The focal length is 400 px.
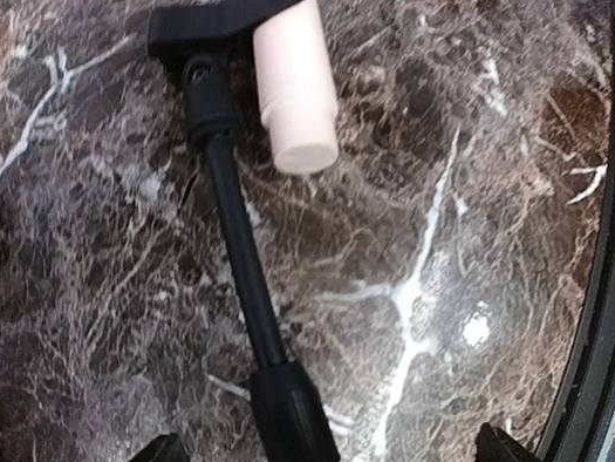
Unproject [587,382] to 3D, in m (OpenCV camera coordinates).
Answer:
(0.169, 0.091, 0.189)

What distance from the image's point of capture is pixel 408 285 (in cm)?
18.8

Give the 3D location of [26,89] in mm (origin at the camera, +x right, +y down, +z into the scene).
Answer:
(-162, -82, 183)

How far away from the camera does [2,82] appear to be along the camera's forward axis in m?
0.182

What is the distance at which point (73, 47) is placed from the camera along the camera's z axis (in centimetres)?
19.3

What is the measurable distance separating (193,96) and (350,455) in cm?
17.3

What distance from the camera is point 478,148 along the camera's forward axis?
21.3 centimetres

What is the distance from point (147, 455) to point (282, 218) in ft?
0.413

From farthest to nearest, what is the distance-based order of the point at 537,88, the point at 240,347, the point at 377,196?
the point at 537,88
the point at 377,196
the point at 240,347

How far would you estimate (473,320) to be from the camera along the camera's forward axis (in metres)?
0.188

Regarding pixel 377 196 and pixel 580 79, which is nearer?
pixel 377 196

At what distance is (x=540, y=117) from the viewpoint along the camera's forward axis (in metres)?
0.227

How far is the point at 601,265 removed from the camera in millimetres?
209

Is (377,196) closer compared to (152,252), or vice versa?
(152,252)

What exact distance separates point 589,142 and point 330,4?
20.1 centimetres

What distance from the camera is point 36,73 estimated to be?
7.35 inches

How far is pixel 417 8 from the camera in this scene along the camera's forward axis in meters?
0.233

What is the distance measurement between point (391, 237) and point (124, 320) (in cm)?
13.2

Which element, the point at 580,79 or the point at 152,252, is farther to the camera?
the point at 580,79

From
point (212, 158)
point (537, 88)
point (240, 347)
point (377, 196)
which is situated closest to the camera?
point (212, 158)

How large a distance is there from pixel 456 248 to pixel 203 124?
135mm

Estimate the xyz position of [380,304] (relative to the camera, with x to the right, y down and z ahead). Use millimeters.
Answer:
(34, 34, 184)

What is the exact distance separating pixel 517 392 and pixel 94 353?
21.3 cm
